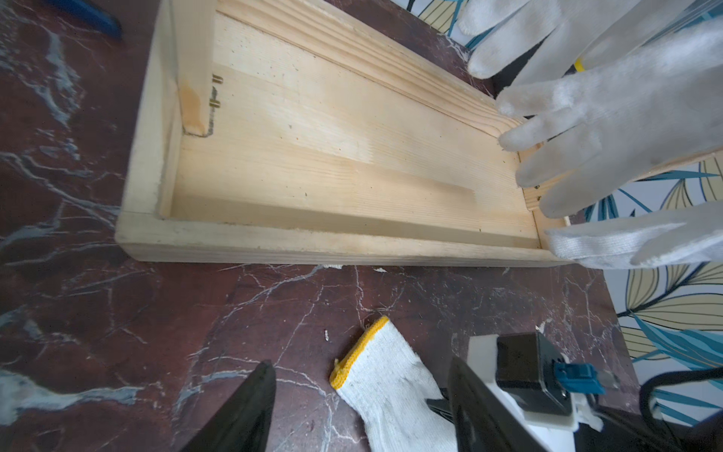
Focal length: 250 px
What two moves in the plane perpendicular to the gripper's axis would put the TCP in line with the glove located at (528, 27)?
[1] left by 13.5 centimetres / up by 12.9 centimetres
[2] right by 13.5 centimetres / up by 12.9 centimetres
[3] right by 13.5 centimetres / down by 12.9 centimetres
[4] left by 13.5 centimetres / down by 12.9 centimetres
[2]
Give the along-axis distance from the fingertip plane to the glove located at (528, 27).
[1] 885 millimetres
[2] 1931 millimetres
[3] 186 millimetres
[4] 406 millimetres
[3]
